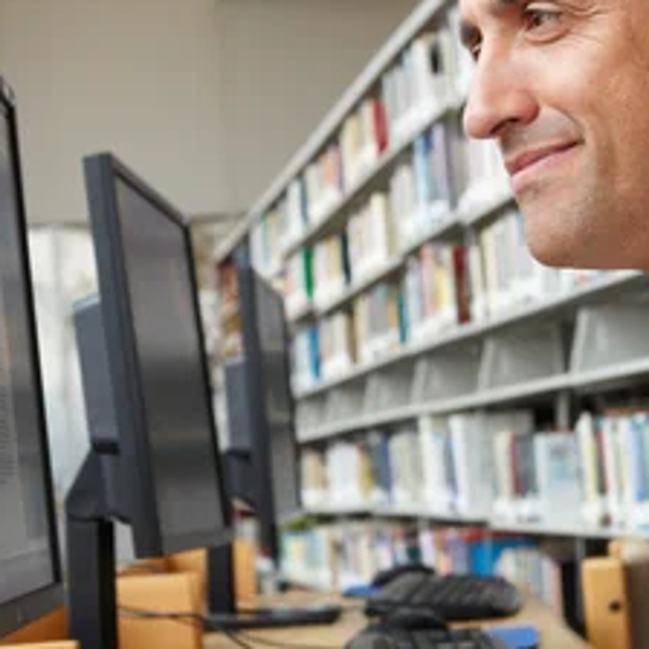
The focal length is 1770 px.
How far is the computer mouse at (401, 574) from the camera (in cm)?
317.4
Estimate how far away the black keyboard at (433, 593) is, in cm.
250.6
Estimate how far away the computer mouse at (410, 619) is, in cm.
211.5
